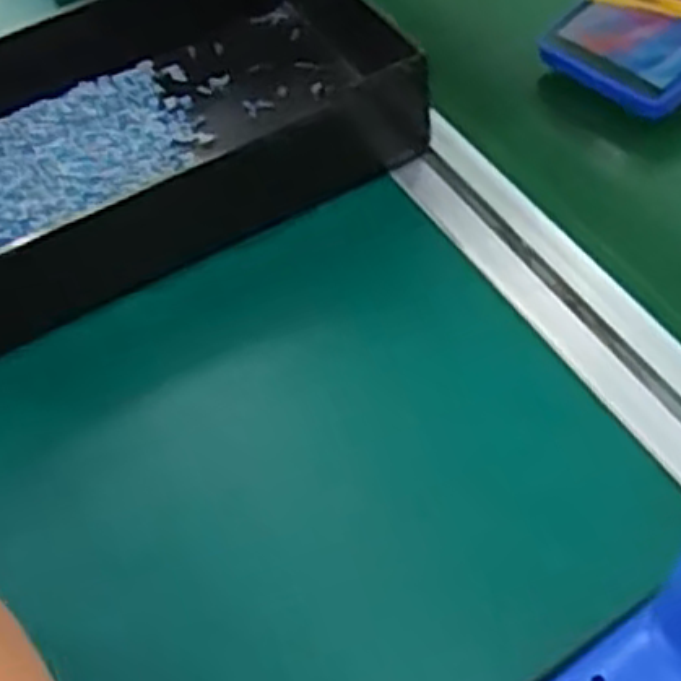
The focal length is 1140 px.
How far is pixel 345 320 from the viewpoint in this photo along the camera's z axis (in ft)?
1.579

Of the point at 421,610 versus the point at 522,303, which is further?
the point at 522,303

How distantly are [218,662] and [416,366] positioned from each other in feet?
0.461

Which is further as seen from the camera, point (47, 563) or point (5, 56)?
point (5, 56)

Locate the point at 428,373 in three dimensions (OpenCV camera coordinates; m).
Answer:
(0.036, 0.013, 0.468)

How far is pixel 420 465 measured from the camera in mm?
450

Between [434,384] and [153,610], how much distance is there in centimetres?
14.2

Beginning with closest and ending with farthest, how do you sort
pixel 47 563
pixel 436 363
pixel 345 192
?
pixel 47 563 → pixel 436 363 → pixel 345 192

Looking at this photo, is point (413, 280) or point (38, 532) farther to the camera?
point (413, 280)

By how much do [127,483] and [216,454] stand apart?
1.44 inches

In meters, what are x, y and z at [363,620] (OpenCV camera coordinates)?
(0.008, 0.106, 0.434)

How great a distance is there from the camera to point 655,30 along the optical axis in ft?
1.824

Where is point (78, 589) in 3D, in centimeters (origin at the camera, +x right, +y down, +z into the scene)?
(-9.8, 9.3, 42.5)

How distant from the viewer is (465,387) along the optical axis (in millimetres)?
465

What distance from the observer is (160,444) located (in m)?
0.449

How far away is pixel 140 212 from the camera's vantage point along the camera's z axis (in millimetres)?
474

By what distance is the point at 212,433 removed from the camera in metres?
0.454

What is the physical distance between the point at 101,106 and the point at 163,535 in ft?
0.805

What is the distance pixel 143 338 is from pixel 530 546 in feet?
0.593

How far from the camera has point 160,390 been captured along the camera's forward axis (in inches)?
18.19

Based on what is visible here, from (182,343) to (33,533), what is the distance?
100 mm

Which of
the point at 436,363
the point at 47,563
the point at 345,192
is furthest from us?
the point at 345,192

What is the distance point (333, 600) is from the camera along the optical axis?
17.13 inches
